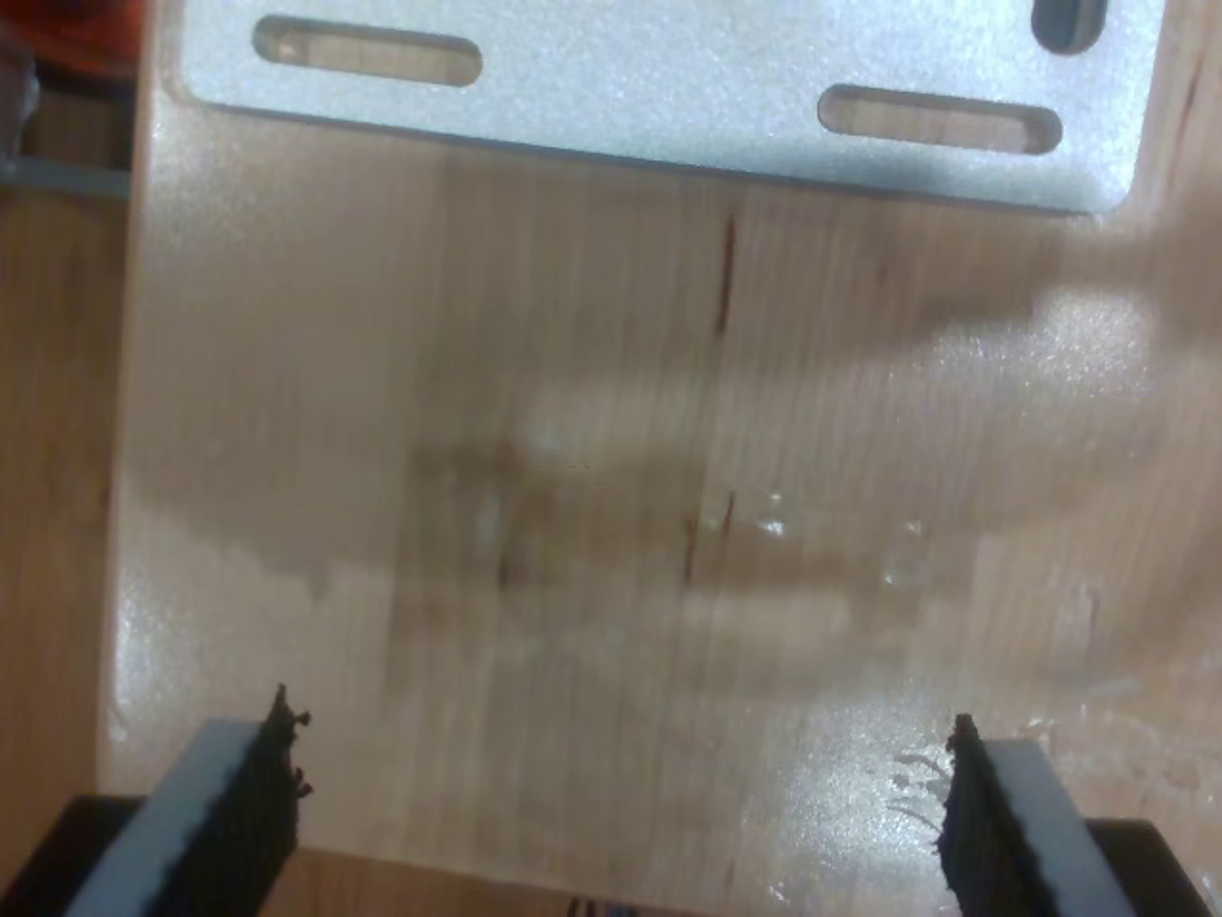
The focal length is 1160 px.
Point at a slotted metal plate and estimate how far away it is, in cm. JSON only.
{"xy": [669, 98], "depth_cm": 16.1}
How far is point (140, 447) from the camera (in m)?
0.18
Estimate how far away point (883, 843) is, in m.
0.18
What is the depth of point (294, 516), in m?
0.18
